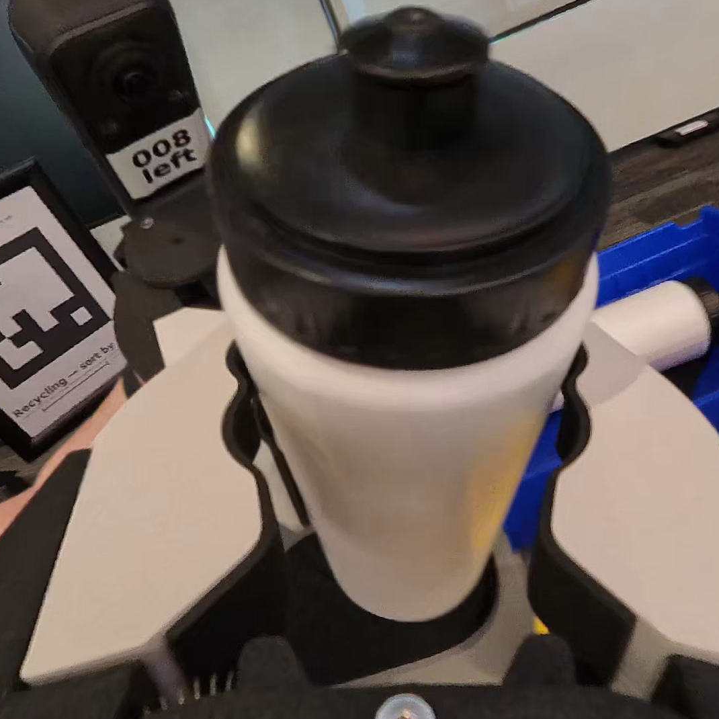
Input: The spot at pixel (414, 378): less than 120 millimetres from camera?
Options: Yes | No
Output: Yes
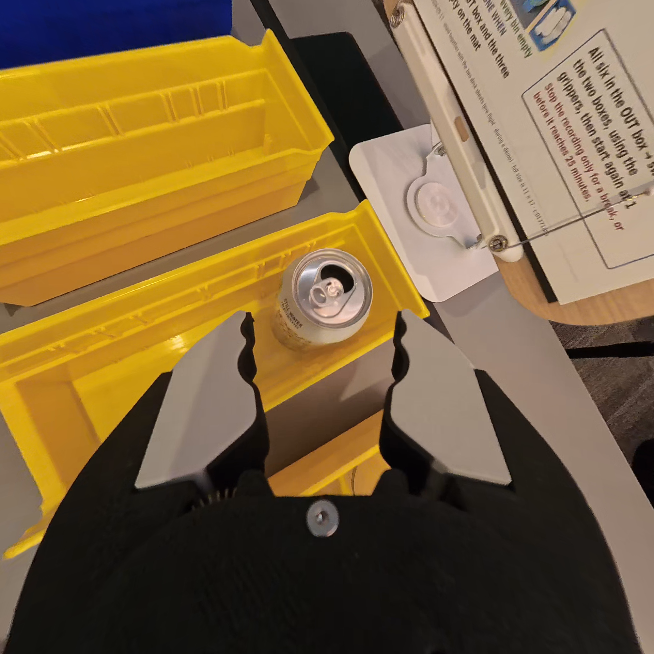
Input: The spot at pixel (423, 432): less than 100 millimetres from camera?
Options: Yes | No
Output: Yes
